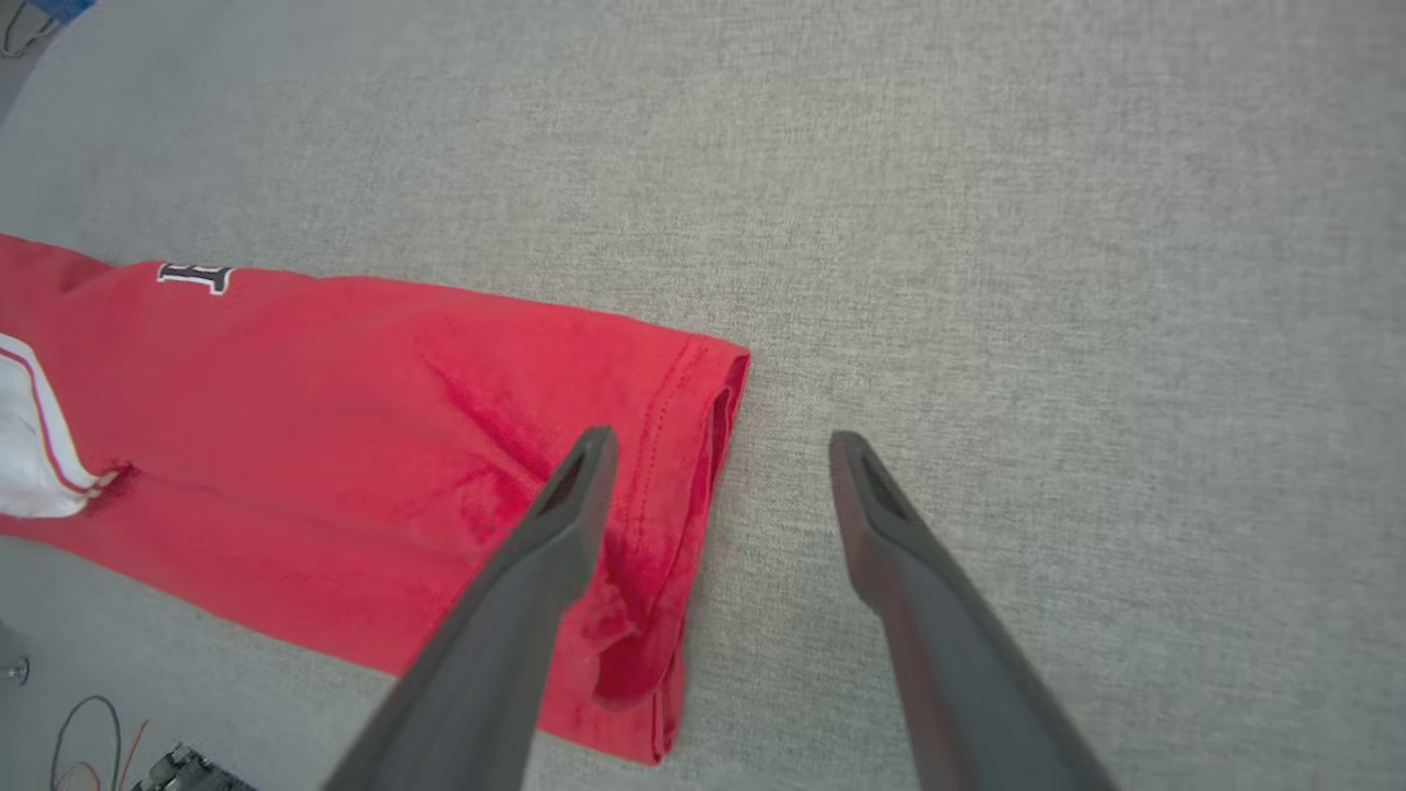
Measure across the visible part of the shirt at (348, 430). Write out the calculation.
Actual size ~ 14.0 cm
Edges: (306, 647), (378, 279)
Apparent size = sqrt((378 - 306)**2 + (647 - 279)**2) = 375 px
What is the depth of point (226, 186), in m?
0.256
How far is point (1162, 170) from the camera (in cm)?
14.3
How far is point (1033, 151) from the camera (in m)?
0.153
